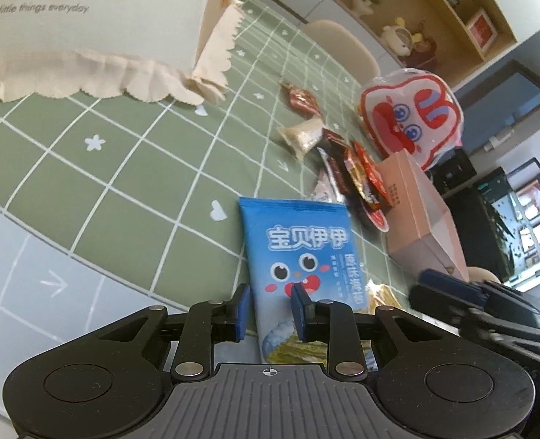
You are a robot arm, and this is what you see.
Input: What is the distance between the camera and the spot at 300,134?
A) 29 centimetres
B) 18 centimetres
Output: A) 29 centimetres
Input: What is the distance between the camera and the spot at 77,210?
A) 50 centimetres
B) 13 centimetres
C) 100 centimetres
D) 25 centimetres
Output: B) 13 centimetres
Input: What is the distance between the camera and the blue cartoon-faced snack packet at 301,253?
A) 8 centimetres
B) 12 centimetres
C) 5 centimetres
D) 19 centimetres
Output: D) 19 centimetres
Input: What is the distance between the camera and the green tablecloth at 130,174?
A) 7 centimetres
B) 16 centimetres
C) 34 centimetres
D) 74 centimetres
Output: B) 16 centimetres
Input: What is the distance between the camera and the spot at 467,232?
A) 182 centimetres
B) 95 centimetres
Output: A) 182 centimetres
